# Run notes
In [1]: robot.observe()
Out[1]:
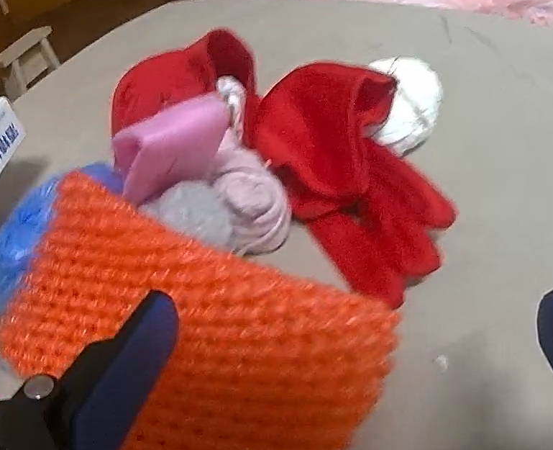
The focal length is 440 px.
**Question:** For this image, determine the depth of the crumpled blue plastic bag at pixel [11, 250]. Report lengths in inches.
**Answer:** Roughly 7.3 in.

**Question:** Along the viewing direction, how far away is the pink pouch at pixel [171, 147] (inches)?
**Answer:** The depth is 6.2 in.

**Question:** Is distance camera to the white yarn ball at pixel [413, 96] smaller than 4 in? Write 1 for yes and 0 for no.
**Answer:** 0

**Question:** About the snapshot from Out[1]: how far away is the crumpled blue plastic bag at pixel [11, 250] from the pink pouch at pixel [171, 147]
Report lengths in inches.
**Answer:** roughly 4.1 in

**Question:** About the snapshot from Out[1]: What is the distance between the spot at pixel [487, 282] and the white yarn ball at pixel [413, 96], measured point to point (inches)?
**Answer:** Just about 3.9 in.

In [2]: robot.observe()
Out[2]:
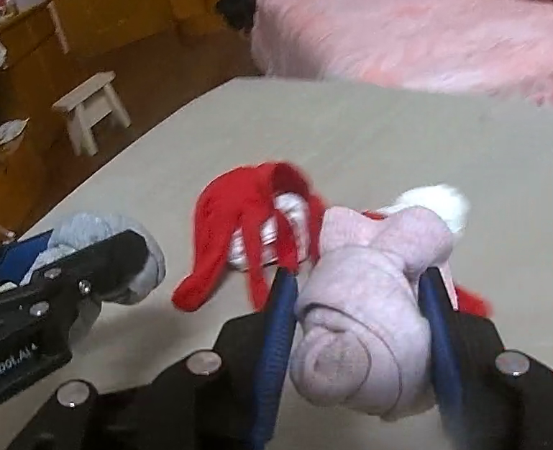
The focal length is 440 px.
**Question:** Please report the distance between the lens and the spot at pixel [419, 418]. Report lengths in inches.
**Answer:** The camera is 8.1 in from the spot at pixel [419, 418].

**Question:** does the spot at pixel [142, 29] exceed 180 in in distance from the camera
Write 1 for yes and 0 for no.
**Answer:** 0

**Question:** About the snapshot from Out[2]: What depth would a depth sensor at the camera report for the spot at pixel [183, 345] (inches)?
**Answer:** Close to 11.3 in.

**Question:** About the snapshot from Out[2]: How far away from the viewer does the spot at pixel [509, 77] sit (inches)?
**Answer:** The camera is 23.3 in from the spot at pixel [509, 77].

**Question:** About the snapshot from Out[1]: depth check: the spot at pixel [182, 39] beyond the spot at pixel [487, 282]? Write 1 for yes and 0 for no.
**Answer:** 1

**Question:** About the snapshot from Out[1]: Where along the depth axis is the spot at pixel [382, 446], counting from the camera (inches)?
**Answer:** 5.3 in or so.

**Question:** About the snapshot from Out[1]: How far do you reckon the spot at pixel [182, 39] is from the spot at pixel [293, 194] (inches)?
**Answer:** They're about 11.5 in apart.

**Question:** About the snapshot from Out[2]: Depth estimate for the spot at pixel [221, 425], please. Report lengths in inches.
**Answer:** 2.8 in.

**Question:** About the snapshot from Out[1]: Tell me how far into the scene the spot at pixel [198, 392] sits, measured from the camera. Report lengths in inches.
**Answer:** Its depth is about 4.9 in.

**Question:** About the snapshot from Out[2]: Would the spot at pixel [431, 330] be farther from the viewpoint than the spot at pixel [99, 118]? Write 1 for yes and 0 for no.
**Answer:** 0

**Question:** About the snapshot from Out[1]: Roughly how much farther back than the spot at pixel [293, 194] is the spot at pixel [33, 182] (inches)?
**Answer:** 3.4 in farther.

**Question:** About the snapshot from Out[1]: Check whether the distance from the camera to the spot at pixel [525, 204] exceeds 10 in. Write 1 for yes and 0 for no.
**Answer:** 0

